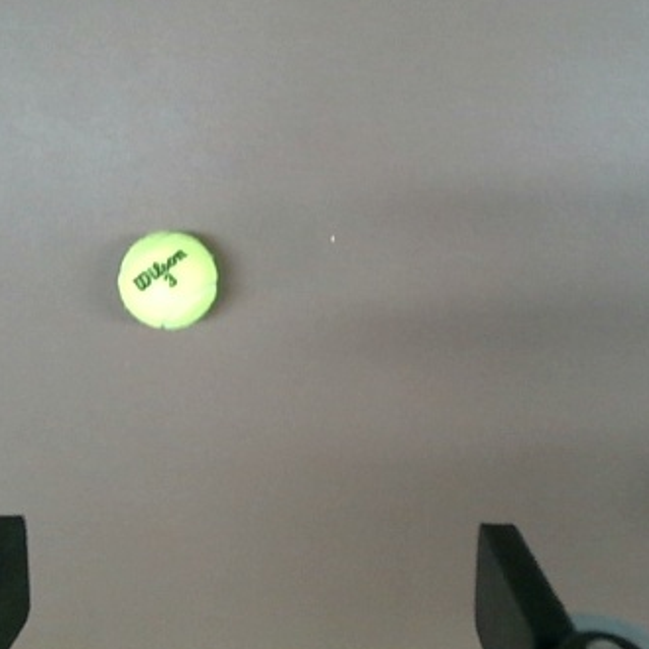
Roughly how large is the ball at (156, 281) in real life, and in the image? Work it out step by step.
Actual size ~ 6.7 cm
Endpoints: (118, 281), (217, 281)
Size in pixels = 217 - 118 = 99 px
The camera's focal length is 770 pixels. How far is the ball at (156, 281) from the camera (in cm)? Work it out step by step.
Depth = focal length * actual size / size in pixels = 770 * 6.7 / 99 = 52.1 cm
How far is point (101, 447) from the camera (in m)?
0.593
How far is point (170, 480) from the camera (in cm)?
59.9
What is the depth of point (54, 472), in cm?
59.5
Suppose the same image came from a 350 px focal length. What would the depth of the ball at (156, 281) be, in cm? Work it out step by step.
Depth = focal length * actual size / size in pixels = 350 * 6.7 / 99 = 23.7 cm
